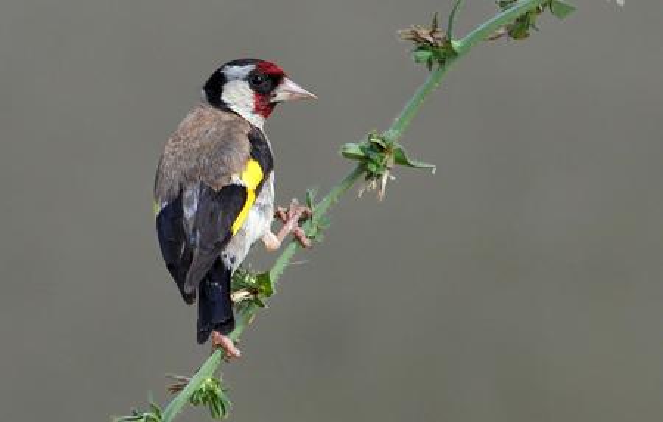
What is the distance between the goldfinch seen at x=223, y=189 and pixel x=209, y=261, measured point to point? (in mm)
Answer: 42 mm.
Please give distance of pixel x=183, y=226 from pixel x=209, y=309. (in mm)
Answer: 53 mm.
Can you tell how far the goldfinch seen at x=223, y=189 is from the camera? (in mm)
Answer: 625 mm.
Estimate depth: pixel x=209, y=261. (in mm)
Answer: 593 mm.
How far is pixel x=246, y=238 from where the picture was taken? (in mm)
Answer: 636 mm.
Determine whether pixel x=209, y=309 is located at a distance greater than 1200 mm from the camera.
Answer: Nope.
Tell me the distance from the viewpoint to pixel x=183, y=226. (in mm)
Answer: 612 mm.
